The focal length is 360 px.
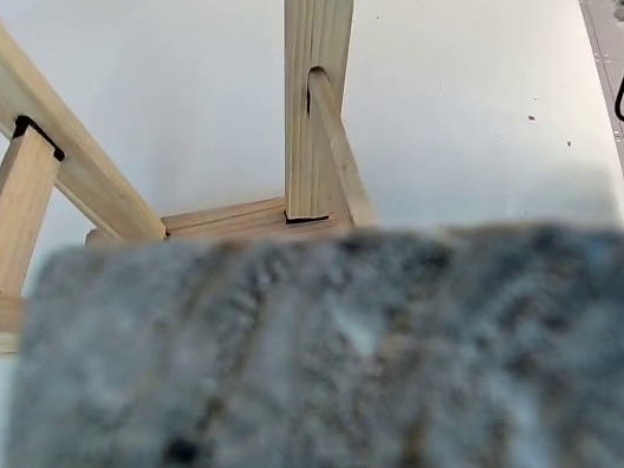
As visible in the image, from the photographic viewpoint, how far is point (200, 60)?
464 mm

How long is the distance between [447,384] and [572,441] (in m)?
0.023

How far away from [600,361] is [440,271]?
36 mm

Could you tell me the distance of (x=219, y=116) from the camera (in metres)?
0.410

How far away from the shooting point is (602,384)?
2.73 inches

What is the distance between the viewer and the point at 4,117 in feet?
0.648

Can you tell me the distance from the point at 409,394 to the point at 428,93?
41.2cm

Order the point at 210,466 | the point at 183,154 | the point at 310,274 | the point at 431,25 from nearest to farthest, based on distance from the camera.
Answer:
the point at 210,466 < the point at 310,274 < the point at 183,154 < the point at 431,25

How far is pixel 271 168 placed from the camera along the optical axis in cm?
36.6

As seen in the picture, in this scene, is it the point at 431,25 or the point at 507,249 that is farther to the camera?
the point at 431,25

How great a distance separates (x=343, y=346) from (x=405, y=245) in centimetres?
3.0

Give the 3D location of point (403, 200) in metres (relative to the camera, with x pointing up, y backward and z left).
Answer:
(0.031, -0.338, -0.085)

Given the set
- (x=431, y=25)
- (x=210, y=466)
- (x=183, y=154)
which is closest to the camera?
(x=210, y=466)

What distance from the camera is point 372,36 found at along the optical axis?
0.480 meters

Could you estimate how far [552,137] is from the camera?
0.374m

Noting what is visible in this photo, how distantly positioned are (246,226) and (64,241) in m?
0.175

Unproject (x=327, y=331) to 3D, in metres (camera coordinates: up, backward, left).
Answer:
(-0.020, -0.074, -0.003)

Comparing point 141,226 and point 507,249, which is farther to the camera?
point 141,226

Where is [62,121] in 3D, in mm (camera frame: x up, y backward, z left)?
(64, -207, 142)

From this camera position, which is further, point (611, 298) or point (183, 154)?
point (183, 154)

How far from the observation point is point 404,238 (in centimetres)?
8.9

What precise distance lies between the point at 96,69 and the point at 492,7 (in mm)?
517

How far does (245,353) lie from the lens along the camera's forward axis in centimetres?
7.2
